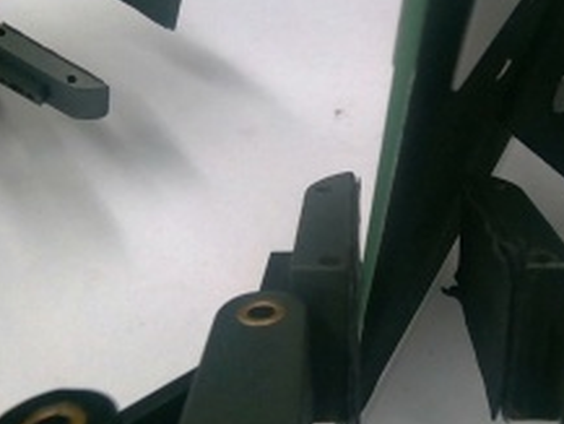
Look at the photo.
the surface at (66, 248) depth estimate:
22.9 cm
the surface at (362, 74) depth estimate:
26.6 cm
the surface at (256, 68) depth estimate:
28.5 cm
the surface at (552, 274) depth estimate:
6.8 cm
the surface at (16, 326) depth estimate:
20.9 cm
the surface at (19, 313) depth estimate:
21.2 cm
